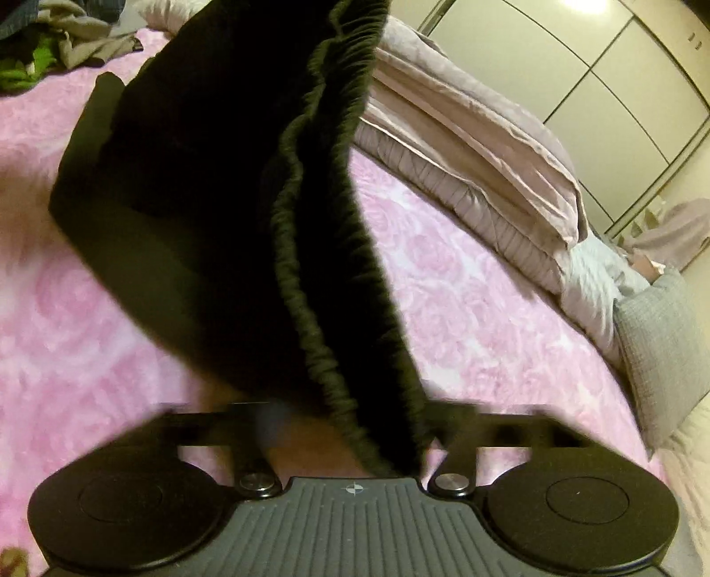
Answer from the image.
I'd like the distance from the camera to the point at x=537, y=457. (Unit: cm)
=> 6.1
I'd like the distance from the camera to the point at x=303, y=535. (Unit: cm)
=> 4.6
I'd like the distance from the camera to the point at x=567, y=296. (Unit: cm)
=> 57.7
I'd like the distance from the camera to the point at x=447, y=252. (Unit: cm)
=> 45.8
